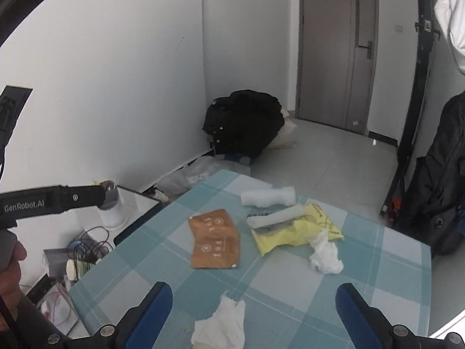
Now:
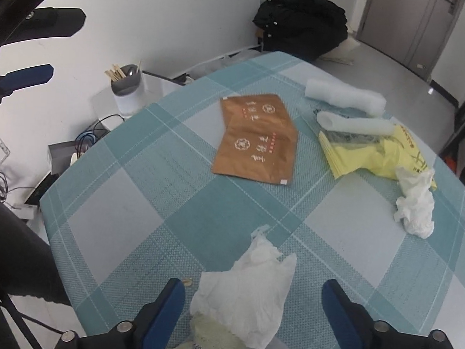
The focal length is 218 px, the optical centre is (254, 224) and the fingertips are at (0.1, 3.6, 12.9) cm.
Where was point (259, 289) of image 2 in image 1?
[227, 322]
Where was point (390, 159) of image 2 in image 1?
[301, 232]
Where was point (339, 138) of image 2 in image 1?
[264, 230]
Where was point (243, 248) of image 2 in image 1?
[216, 306]
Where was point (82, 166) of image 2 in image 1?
[100, 269]
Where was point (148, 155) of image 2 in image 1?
[149, 260]
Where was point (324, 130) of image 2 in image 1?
[253, 228]
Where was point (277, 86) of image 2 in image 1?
[223, 201]
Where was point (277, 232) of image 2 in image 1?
[234, 294]
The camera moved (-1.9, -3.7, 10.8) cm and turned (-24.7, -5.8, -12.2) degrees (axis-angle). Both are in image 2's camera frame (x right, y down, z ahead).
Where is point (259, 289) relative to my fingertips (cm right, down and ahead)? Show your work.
Same point in image 1: (227, 322)
Lens distortion: too large to triangulate
Depth ≈ 11.8 cm
Right of the camera = (x − centre x) × depth ÷ focal length = (259 − 254) × 11.8 ÷ 218 = 0.3 cm
Down from the camera = (y − centre y) × depth ÷ focal length = (289 − 224) × 11.8 ÷ 218 = 3.5 cm
From the fingertips = (right, down, depth) − fingertips = (0.3, 3.5, 11.8) − (0.1, 3.6, 12.9) = (0.2, -0.1, -1.1) cm
If I closed now, would that point be between the fingertips? yes
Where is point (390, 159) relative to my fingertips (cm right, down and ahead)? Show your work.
Same point in image 1: (301, 232)
Lens distortion: too large to triangulate
Depth ≈ 15.7 cm
Right of the camera ≈ 11.8 cm
Down from the camera ≈ -5.6 cm
From the fingertips = (right, down, depth) − fingertips = (11.8, -5.6, 15.7) − (0.1, 3.6, 12.9) = (11.7, -9.2, 2.8) cm
If I closed now, would that point be between the fingertips? no
